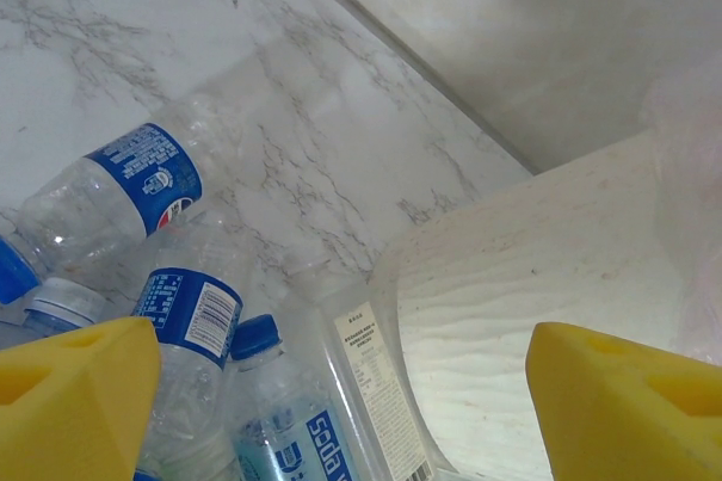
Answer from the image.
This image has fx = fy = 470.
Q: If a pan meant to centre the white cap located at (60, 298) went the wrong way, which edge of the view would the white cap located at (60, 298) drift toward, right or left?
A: left
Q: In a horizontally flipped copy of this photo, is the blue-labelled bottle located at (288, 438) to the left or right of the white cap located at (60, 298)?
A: left
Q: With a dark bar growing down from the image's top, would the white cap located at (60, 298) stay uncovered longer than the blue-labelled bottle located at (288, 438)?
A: no
